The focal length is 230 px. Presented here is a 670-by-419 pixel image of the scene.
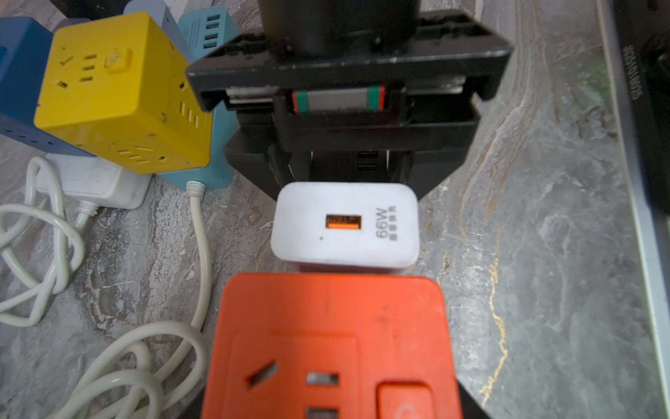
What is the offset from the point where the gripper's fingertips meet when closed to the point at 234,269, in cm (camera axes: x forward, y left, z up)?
(7.9, 7.0, 1.2)

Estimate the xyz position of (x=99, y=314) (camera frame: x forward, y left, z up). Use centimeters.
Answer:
(18.0, 17.6, -7.2)

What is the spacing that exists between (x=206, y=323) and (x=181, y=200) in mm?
96

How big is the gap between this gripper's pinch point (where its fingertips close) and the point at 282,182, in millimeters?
69

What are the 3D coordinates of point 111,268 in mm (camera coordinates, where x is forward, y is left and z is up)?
(189, 176, -41)

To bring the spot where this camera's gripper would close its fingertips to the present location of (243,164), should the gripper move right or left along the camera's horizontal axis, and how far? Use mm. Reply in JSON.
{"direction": "left", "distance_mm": 37}

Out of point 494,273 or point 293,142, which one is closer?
point 293,142

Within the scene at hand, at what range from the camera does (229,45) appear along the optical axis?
9.8 centimetres

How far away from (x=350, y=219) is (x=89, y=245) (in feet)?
0.801

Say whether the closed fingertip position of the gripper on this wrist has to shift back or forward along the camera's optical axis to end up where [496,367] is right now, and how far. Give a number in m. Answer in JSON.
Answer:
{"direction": "forward", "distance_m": 0.041}

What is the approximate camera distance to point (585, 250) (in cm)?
14.6

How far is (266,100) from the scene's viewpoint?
0.087 m

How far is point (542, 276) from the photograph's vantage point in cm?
14.5

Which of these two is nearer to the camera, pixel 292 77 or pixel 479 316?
pixel 292 77

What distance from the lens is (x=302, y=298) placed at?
0.205ft

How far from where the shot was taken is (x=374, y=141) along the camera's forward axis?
0.084 m

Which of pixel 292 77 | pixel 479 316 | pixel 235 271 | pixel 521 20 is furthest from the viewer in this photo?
pixel 521 20

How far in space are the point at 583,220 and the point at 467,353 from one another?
11.1 centimetres

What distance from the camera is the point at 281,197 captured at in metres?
0.083

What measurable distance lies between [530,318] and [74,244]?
12.68 inches

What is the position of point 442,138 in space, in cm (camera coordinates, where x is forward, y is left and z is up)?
(8.0, -3.9, 2.4)

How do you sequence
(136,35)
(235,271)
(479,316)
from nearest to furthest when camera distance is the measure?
(136,35) → (479,316) → (235,271)

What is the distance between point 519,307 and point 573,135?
4.84 inches

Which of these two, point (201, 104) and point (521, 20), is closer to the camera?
point (201, 104)

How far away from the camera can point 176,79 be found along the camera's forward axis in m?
0.139

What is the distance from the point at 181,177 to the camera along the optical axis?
176 millimetres

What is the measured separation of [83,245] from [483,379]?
0.968 feet
